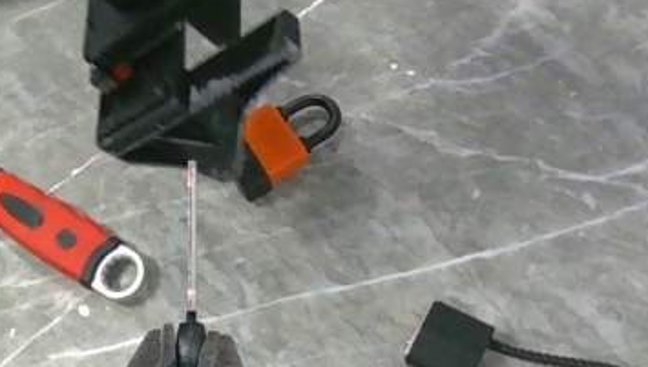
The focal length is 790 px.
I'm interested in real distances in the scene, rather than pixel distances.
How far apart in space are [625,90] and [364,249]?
0.159m

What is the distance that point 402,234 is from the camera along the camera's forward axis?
42.8cm

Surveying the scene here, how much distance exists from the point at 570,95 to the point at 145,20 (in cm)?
23.8

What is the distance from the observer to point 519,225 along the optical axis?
419 millimetres

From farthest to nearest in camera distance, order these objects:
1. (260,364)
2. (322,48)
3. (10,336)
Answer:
(322,48) > (10,336) > (260,364)

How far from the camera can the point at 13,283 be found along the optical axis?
455mm

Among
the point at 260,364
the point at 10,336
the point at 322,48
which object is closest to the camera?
the point at 260,364

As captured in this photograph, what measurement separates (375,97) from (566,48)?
0.106 metres

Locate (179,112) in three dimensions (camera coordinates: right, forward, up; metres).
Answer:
(-0.060, 0.323, 0.029)

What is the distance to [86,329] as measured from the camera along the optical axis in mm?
434

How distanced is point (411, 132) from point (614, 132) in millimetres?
103

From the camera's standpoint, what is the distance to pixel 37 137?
50.1 cm

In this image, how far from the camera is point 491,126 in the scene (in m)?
0.446

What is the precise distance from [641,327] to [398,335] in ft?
0.367

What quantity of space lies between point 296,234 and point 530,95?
14.7 centimetres

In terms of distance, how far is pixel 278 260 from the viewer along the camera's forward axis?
0.433 metres

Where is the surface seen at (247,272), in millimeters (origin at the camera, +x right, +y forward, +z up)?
(-43, 433, -50)

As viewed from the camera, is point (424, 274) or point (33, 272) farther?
point (33, 272)

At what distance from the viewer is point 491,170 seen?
1.426 ft

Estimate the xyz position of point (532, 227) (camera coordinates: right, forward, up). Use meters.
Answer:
(0.104, 0.417, -0.023)

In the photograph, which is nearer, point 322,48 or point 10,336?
point 10,336

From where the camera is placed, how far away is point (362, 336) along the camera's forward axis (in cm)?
40.6
